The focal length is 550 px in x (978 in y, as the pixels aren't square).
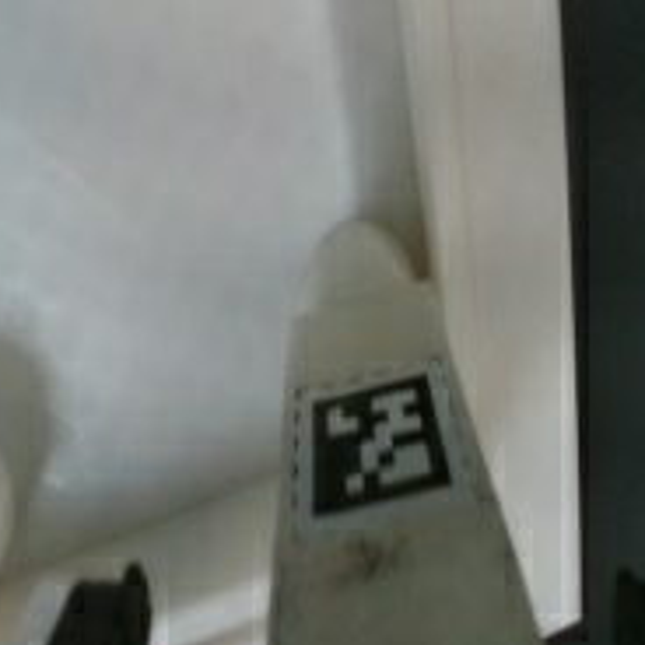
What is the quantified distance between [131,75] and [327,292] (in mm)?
56

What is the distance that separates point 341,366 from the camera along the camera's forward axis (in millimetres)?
102

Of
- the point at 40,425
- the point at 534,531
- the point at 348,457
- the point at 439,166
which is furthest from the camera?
the point at 40,425

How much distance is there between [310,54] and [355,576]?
85 mm

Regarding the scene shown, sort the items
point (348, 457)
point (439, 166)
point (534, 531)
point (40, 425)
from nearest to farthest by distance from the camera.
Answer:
1. point (348, 457)
2. point (439, 166)
3. point (534, 531)
4. point (40, 425)

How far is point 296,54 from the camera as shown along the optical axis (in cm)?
13.5

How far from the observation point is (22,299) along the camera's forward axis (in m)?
0.148

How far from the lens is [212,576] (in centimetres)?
14.2

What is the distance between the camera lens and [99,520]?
0.162 metres

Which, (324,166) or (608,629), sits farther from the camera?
(608,629)

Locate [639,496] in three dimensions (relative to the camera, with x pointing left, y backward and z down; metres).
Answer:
(-0.095, -0.163, 0.029)

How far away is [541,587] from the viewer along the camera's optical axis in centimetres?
13.9

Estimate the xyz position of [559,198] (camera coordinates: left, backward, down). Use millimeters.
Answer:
(-50, -116, -15)

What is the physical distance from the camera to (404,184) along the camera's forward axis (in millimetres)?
142

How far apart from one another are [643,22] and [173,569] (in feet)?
0.467

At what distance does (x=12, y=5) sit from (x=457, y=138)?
0.104m

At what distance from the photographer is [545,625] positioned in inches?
5.61

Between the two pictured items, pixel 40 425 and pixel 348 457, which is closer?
pixel 348 457

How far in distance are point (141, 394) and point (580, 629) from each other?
5.50 inches

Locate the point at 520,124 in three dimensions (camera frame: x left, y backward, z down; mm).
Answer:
(-41, -112, -23)

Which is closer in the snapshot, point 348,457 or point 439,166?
point 348,457

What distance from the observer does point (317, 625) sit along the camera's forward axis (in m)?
0.066

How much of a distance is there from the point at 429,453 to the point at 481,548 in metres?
0.015
